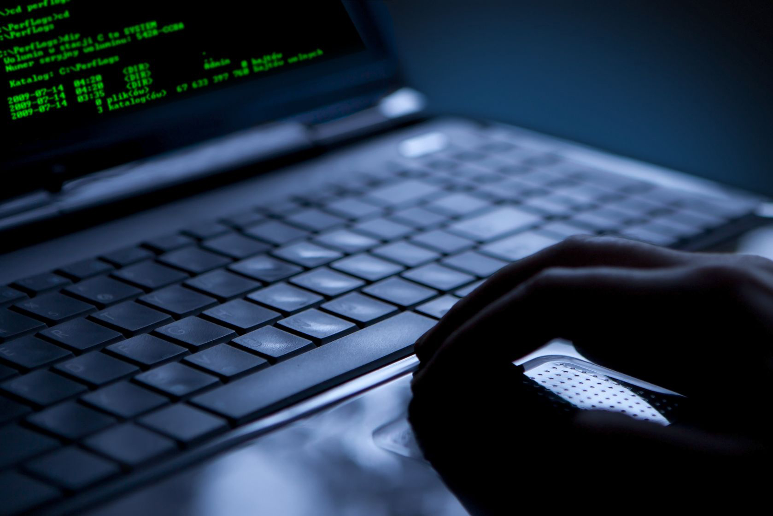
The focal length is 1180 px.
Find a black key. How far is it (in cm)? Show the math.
Position in the image: (318, 367)
Edges: (208, 409), (434, 321)
Apparent size = √((434 - 208)² + (409 - 321)²) = 243 px
Actual size ≈ 8.0 cm
Distance from the camera = focal length · actual size / apparent size = 1180 · 8.0 / 243 = 38.8 cm
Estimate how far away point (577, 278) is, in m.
0.37
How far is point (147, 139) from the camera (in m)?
0.51
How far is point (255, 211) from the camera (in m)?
0.52
